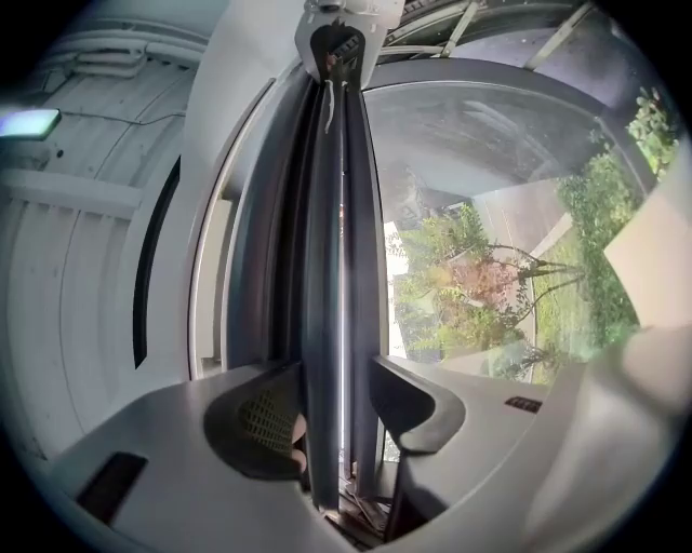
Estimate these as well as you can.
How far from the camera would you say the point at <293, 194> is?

Approx. 11.1 centimetres

